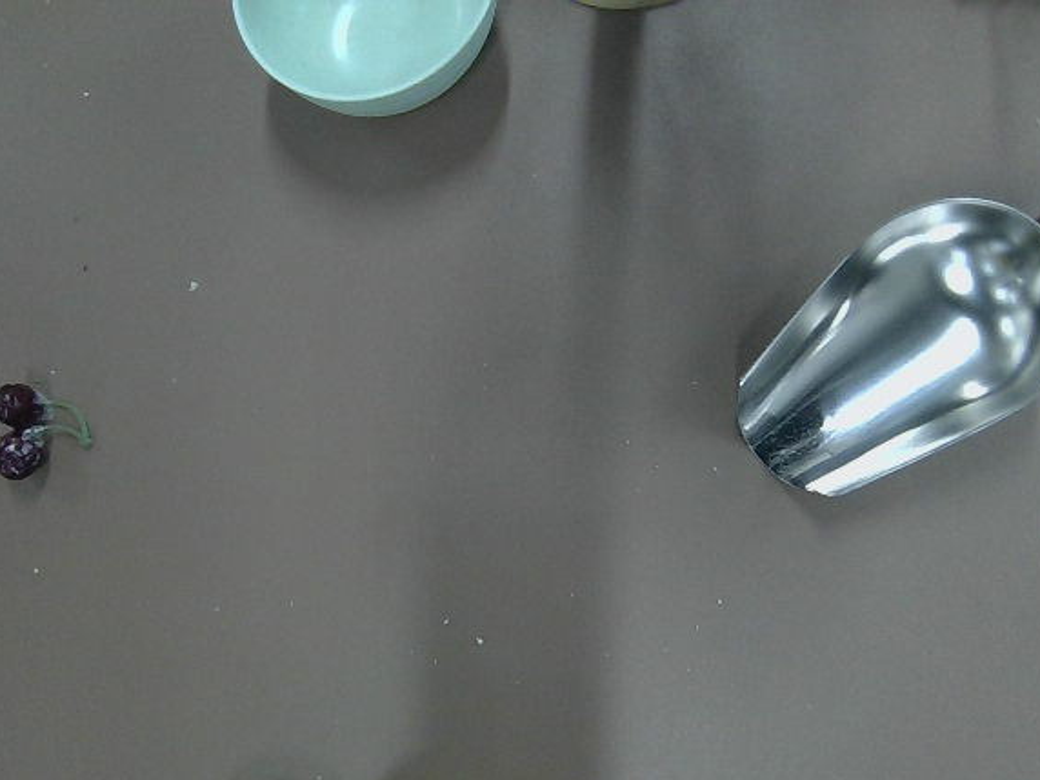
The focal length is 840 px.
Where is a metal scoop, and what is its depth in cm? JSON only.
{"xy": [942, 326], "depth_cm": 37.2}
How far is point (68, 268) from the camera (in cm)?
47.4
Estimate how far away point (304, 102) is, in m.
0.461
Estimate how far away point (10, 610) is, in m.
0.459
